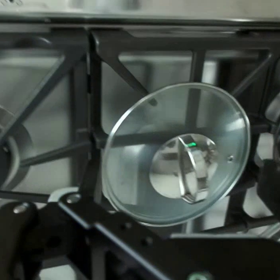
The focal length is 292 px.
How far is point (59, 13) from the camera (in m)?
0.252
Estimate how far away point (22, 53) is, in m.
0.293
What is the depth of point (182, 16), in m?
0.282
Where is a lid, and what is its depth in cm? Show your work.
Location: (161, 168)
Edges: (112, 204), (237, 102)
Apparent size = √((237 - 112)² + (204 - 102)²) = 161 px
True size ≈ 17.5 cm
Depth = focal length · true size / apparent size = 292 · 17.5 / 161 = 31.7 cm
